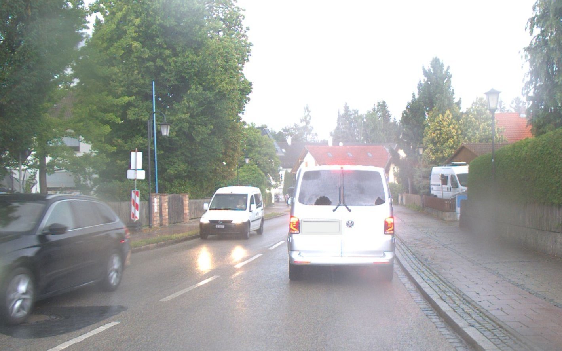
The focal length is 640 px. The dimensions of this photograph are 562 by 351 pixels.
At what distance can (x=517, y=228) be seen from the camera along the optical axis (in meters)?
16.2

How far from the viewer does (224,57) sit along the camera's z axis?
1581 inches

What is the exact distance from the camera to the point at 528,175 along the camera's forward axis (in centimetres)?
1499

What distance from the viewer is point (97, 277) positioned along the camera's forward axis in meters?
9.30

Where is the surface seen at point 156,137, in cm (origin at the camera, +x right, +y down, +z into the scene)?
(-574, -164, 2982)

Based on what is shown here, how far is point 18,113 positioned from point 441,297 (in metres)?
11.3

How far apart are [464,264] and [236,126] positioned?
26734 mm

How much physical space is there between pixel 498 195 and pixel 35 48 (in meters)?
12.8

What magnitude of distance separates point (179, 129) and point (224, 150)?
864 cm

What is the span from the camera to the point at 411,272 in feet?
33.8

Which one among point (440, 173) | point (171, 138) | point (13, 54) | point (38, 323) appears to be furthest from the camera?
point (440, 173)

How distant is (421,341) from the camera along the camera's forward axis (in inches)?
262

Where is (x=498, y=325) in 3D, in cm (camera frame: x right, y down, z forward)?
(235, 154, 676)

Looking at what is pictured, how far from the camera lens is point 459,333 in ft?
23.0

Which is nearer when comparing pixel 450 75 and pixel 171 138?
pixel 171 138

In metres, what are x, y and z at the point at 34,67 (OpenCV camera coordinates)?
(-5.57, -2.33, 14.79)

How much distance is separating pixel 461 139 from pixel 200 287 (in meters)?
37.6

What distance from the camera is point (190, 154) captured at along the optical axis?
33.7 meters

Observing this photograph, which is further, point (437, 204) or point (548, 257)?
point (437, 204)

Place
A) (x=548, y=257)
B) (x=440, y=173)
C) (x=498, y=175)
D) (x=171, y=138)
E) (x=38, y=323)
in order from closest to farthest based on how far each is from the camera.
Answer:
(x=38, y=323), (x=548, y=257), (x=498, y=175), (x=171, y=138), (x=440, y=173)

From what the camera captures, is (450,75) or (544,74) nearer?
(544,74)

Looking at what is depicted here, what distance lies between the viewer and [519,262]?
12184 millimetres

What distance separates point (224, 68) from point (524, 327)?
33503mm
